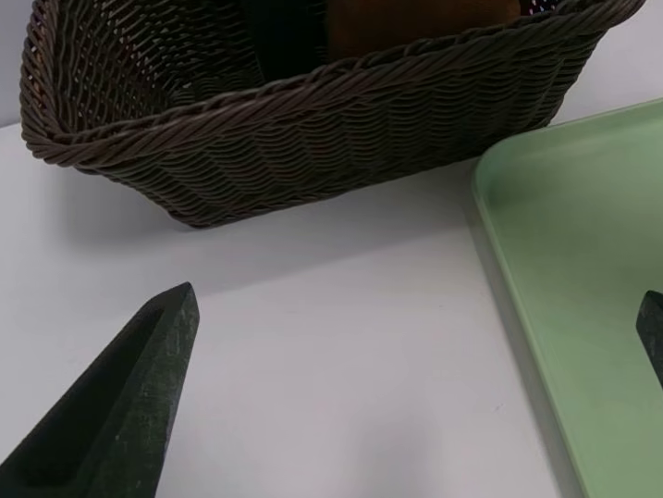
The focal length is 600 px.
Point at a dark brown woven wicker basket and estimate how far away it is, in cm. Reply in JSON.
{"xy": [165, 59], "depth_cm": 40.3}
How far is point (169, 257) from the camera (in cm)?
35.2
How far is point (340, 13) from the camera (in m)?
0.338
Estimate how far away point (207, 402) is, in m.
0.296
